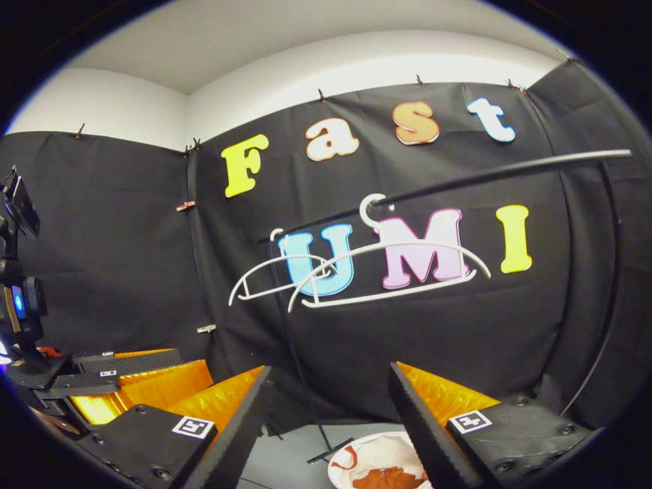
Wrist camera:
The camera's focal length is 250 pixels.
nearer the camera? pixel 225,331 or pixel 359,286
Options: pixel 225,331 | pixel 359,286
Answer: pixel 359,286
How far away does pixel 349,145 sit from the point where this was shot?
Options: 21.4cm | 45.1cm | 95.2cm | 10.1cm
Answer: 95.2cm
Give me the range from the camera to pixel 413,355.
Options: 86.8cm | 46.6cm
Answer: 86.8cm
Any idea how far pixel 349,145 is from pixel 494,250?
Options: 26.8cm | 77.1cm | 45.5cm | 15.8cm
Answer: 77.1cm
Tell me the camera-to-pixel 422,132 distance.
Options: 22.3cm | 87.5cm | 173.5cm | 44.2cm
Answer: 87.5cm
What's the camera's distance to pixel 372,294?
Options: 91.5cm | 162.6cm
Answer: 91.5cm
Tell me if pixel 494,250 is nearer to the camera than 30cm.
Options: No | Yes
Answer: No
